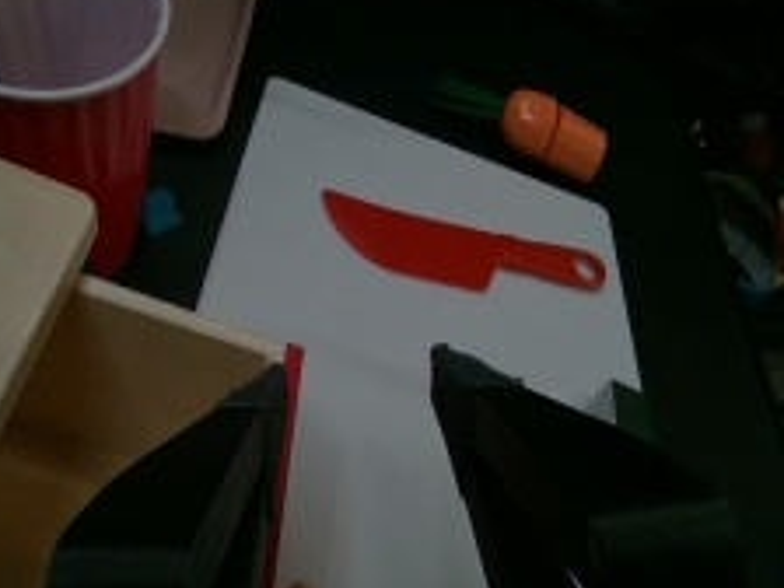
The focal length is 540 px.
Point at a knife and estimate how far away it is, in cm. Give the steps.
Position in the image: (400, 243)
Edge pixels: (333, 224), (595, 286)
Size in the image = √((595 − 333)² + (286 − 224)²) = 269 px
Real size ≈ 15.5 cm
Distance from the camera = focal length × real size ÷ size in the image = 540 × 15.5 ÷ 269 = 31.1 cm
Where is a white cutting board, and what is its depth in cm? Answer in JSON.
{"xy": [379, 523], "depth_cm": 22.0}
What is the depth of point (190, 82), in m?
0.323
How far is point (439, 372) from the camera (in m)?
0.138
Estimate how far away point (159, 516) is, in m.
0.079
